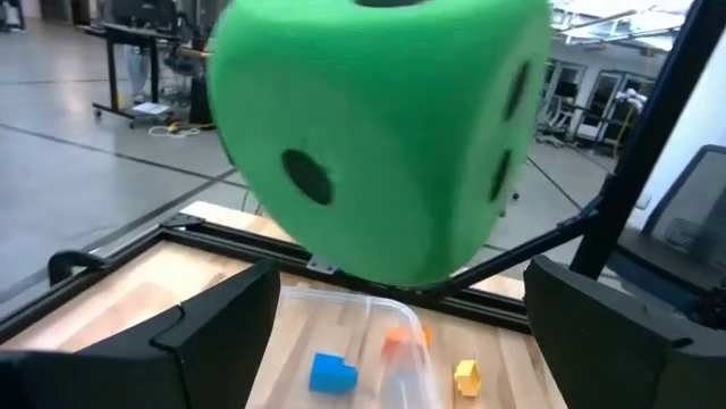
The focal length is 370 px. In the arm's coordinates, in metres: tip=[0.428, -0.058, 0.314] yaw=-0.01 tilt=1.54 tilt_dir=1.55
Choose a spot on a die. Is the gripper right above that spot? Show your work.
Die: at (380, 135)
Going straight down, the gripper lands: below the image
Error right in the image ≈ -0.015 m
Error up in the image ≈ -0.014 m (as if seen from straight overhead; perspective puts the point's pixel above the landing spot)
Image right, in the arm's axes = (cos(yaw), sin(yaw)) = (cos(-0.01), sin(-0.01)) = (1.000, -0.010)
Image up, in the arm's axes = (-sin(yaw), cos(yaw)) = (0.010, 1.000)
Move = error right × image right + error up × image up = -0.015 × (1.000, -0.010) + (-0.014) × (0.010, 1.000) = (-0.015, -0.014) m
Goal = tip + move = (0.428, -0.058) + (-0.015, -0.014) = (0.413, -0.072) m
Distance to move = √((-0.015)² + (-0.014)²) = 0.021 m
Lined up (within 0.02 m)? 0.021 ≥ 0.02, so no
